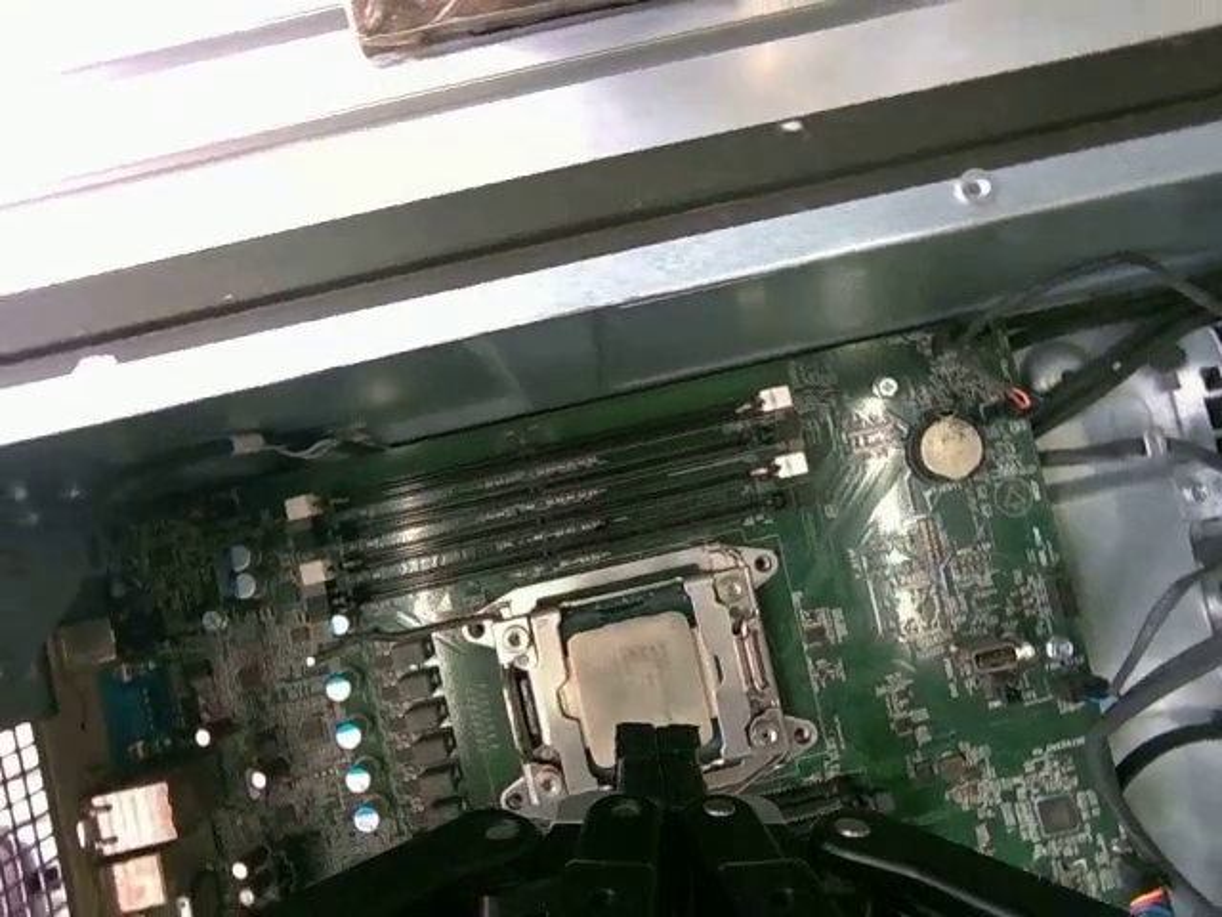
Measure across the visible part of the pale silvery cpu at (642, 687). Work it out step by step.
Physical span ≈ 4.9 cm
Edge pixels: (562, 706), (714, 670)
Apparent span = √((714 − 562)² + (706 − 670)²) = 156 px
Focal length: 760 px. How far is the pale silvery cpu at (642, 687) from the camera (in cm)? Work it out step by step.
Distance from the camera = focal length × physical span ÷ apparent span = 760 × 4.9 ÷ 156 = 23.9 cm
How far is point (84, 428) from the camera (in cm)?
9.8
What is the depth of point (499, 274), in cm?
9.6
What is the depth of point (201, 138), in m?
0.272
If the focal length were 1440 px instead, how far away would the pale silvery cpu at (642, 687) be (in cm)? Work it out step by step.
Distance from the camera = focal length × physical span ÷ apparent span = 1440 × 4.9 ÷ 156 = 45.2 cm
